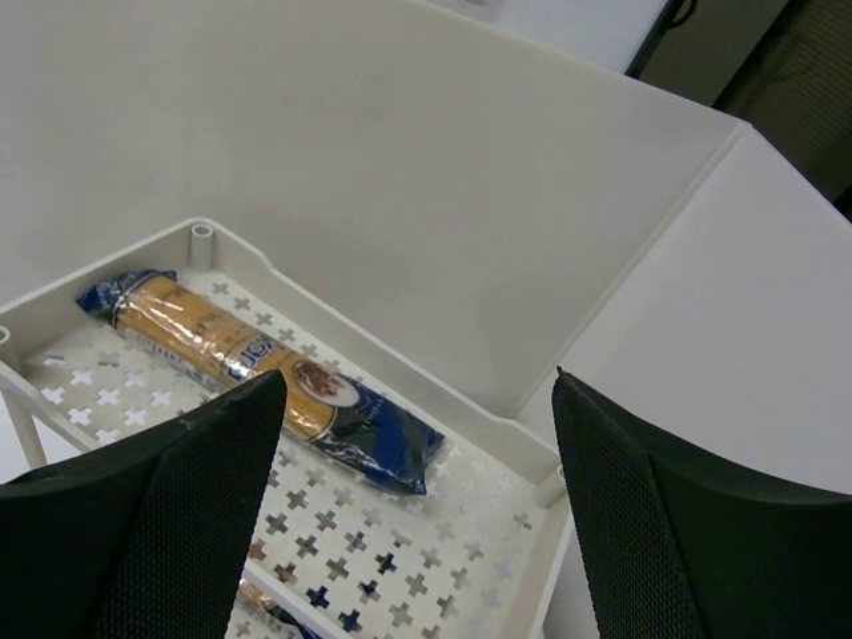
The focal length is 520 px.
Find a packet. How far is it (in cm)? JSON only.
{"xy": [333, 413], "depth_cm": 37.4}
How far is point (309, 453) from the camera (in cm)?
38.6
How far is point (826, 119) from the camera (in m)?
2.50
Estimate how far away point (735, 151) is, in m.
0.53
